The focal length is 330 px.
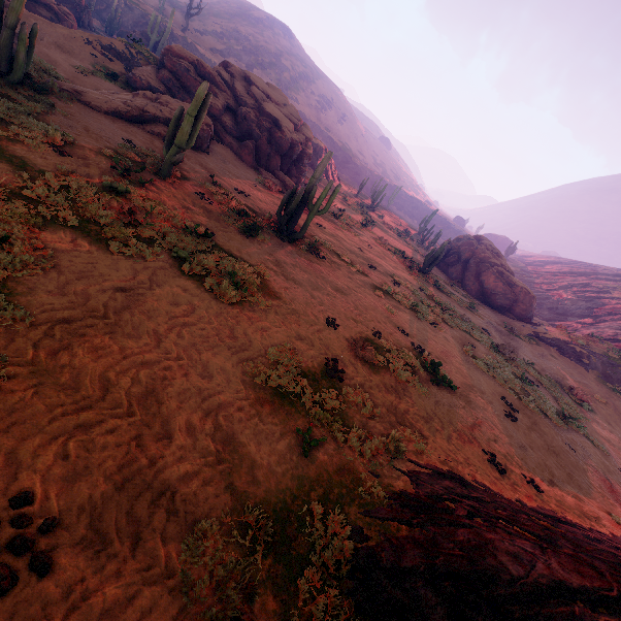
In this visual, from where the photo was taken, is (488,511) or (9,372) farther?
(488,511)

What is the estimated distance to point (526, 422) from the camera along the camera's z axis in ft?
41.9

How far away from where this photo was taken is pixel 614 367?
2648cm

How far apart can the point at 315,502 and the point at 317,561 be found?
76cm

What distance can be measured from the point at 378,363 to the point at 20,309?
320 inches

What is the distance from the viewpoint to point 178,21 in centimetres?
5891

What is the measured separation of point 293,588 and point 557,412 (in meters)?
17.5

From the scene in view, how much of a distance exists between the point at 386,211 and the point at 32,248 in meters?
56.0

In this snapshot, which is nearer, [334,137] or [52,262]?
[52,262]

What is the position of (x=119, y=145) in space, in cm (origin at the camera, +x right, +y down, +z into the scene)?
(-690, -593, 1184)

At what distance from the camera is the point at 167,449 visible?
4.43 metres

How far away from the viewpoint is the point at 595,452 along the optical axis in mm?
14533

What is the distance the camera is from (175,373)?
5.49 m

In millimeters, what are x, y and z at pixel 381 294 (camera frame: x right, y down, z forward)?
(3325, -752, 15542)

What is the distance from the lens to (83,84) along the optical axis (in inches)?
619

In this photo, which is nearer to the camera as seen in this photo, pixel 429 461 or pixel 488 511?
pixel 488 511

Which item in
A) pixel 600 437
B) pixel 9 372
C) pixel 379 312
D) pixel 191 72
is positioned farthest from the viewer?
pixel 191 72

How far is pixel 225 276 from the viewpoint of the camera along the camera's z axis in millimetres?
8695

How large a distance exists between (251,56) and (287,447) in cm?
7897

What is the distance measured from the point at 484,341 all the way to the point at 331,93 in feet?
259

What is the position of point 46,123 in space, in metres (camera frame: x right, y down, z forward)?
(-8.18, -5.81, 10.17)

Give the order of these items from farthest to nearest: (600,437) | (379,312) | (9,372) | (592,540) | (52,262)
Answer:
(600,437)
(379,312)
(592,540)
(52,262)
(9,372)

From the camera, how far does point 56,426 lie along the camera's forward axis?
3.92 meters
